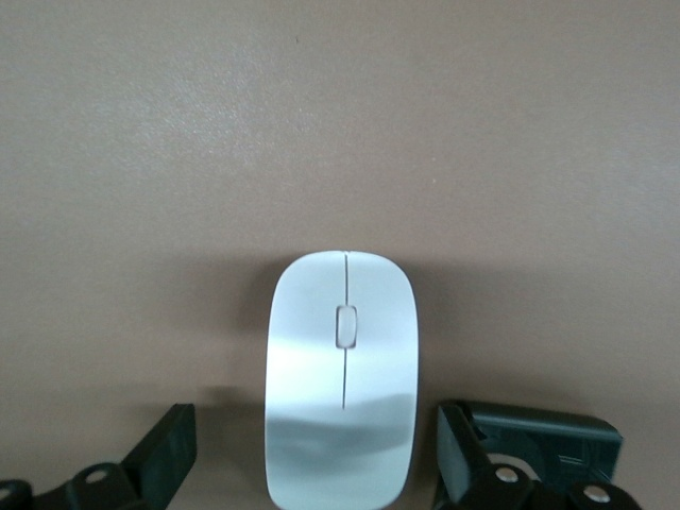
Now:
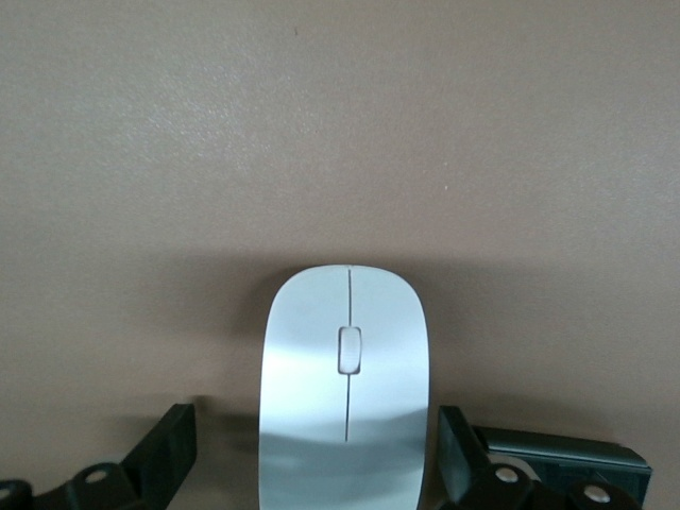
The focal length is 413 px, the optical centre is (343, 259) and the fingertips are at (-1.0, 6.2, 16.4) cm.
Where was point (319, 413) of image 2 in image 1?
[319, 393]
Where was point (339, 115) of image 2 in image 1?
[336, 115]
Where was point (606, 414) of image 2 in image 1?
[587, 393]
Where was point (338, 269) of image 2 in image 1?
[336, 254]
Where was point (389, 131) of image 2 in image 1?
[382, 129]
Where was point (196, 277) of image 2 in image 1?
[207, 263]
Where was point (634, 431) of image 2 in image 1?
[612, 408]
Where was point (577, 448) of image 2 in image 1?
[556, 420]
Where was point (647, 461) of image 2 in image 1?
[620, 432]
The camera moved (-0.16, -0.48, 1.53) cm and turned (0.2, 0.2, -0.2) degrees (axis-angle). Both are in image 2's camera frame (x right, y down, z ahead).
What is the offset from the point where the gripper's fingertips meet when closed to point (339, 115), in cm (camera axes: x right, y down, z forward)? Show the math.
Match in image 1: (336, 115)
Lens distortion: small
Without the rotation = (336, 115) rotated by (-0.2, -0.2, 0.2) degrees = (335, 117)
Shift in x = 335 − 339 = -4 px, too small to triangulate
Estimated depth ≈ 14.7 cm
Right of the camera = (x − centre x) × depth / focal length = (339 − 343) × 14.7 / 413 = -0.1 cm
Down from the camera = (y − centre y) × depth / focal length = (115 − 259) × 14.7 / 413 = -5.1 cm
Offset = (right, down, depth) − fingertips = (-0.1, -5.1, 14.7) − (-1.0, 6.2, 16.4) = (0.9, -11.3, -1.7) cm
Is that point where the fingertips would close? no
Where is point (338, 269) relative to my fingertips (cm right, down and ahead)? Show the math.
Match in image 1: (336, 254)
Lens distortion: small
Without the rotation = (336, 254) rotated by (-0.2, -0.2, 0.2) degrees = (335, 255)
Shift in y = 255 − 269 = -14 px
Pixels from centre = 255 − 259 = -4 px
Depth = (focal length × move down − pixels from centre × move ahead) / shift = (413 × (-0.48) − (-4) × 1.53) / (-14) = (-198.24 − (-6.12)) / (-14) = -192.12 / (-14) = 13.7 cm
Right of the camera = (x − centre x) × depth / focal length = (338 − 343) × 13.7 / 413 = -0.2 cm
Down from the camera = (y − centre y) × depth / focal length = (269 − 259) × 13.7 / 413 = 0.3 cm
Offset = (right, down, depth) − fingertips = (-0.2, 0.3, 13.7) − (-1.0, 6.2, 16.4) = (0.8, -5.9, -2.7) cm
Is that point where the fingertips would close? no
